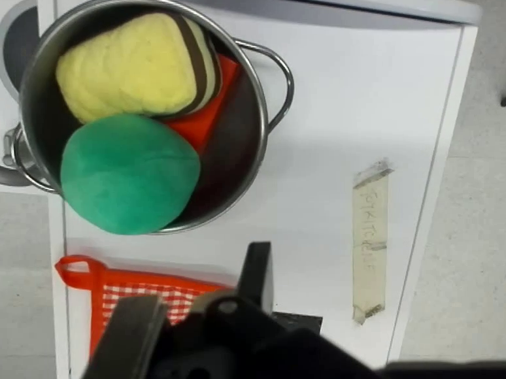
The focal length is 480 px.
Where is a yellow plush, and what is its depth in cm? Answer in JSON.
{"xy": [143, 69], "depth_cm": 22.5}
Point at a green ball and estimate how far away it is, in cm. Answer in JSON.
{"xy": [131, 163], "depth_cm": 22.1}
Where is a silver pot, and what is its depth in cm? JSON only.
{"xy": [233, 156], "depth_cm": 28.3}
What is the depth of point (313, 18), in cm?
28.5
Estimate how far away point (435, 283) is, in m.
1.276
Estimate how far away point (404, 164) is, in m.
0.321
